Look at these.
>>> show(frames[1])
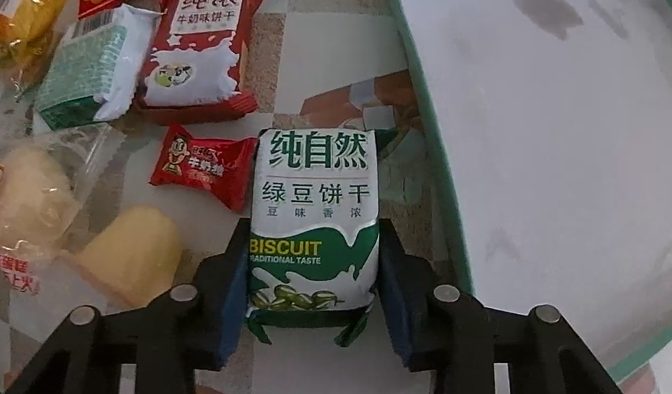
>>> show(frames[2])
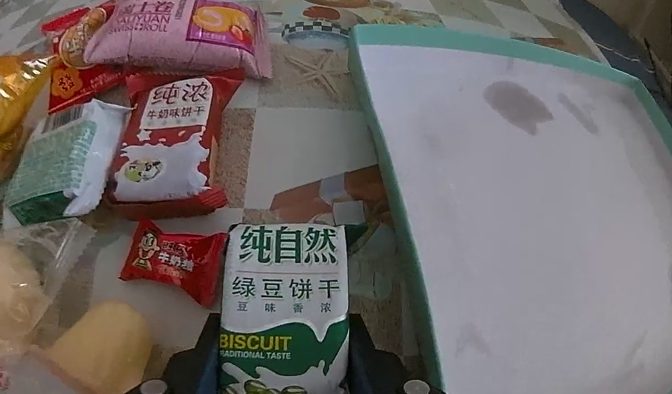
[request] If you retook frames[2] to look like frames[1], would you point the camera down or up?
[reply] Down.
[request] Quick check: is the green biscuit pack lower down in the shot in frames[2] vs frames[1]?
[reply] Yes.
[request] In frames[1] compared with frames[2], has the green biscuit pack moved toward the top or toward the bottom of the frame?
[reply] Toward the top.
